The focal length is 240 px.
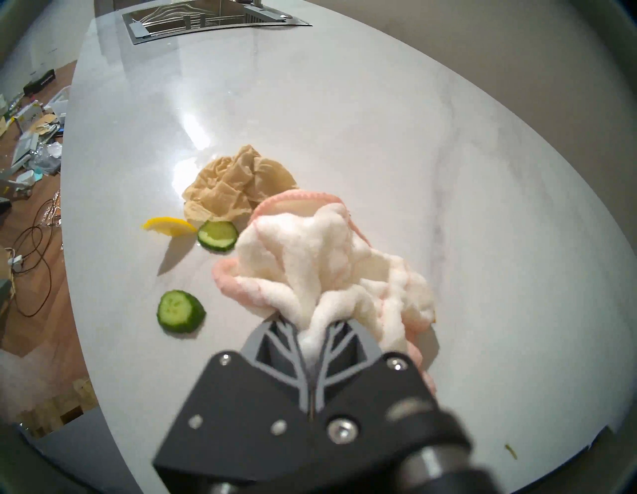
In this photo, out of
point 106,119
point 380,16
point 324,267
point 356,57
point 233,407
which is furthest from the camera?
point 380,16

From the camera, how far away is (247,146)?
0.181 m

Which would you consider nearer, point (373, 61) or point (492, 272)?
point (492, 272)

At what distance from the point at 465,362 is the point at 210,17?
0.954 m

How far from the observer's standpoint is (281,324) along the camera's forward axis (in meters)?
0.090

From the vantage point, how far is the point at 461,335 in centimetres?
17.1

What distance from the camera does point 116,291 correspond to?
5.65 inches

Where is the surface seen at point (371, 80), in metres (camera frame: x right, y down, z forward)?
(0.101, -0.289, 0.398)

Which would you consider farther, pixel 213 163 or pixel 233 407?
pixel 213 163

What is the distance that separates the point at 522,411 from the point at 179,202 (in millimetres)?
318

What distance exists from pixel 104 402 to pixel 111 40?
0.709m

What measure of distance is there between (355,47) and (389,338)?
0.633 meters

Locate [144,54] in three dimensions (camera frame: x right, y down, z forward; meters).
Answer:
(-0.302, -0.338, 0.345)

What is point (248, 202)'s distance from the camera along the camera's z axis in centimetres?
18.1

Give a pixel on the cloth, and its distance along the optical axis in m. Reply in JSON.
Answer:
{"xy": [309, 268], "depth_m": 0.097}

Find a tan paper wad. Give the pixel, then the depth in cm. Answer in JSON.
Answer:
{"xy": [238, 188], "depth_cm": 17.6}

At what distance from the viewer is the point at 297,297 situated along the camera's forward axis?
9.4 centimetres

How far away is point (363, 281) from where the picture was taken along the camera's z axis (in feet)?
0.377

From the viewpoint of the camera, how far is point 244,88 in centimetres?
30.8
